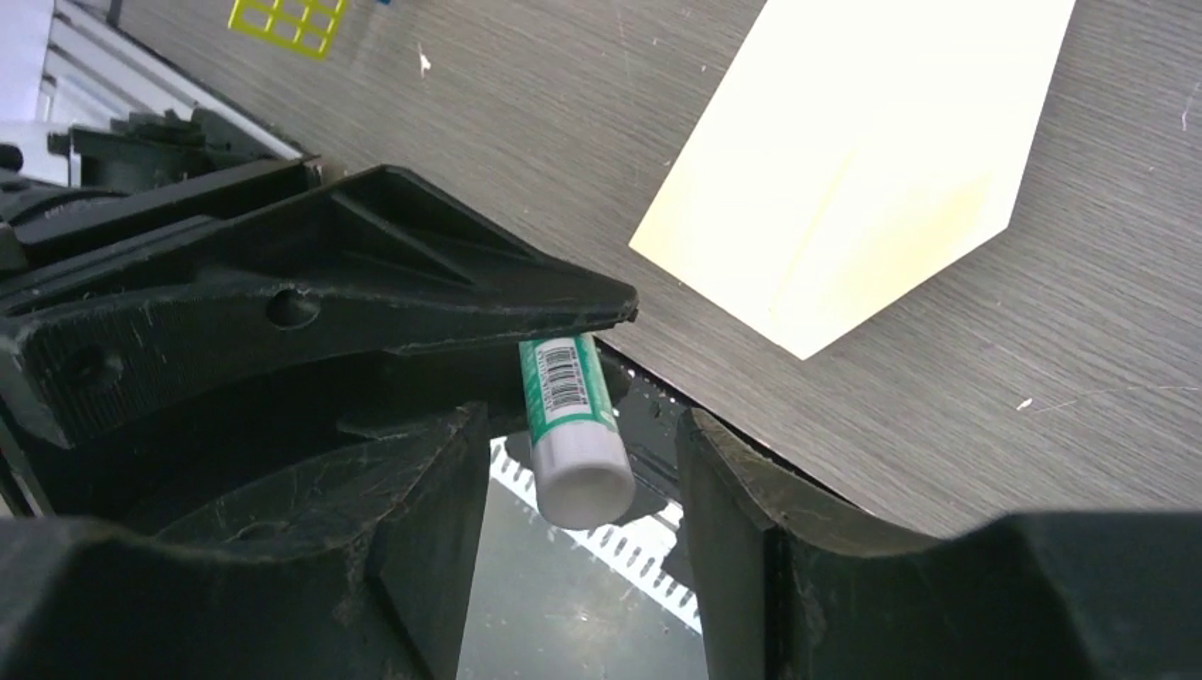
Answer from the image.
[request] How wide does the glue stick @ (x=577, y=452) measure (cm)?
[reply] 1.8 cm
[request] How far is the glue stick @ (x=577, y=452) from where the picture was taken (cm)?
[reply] 11.9 cm
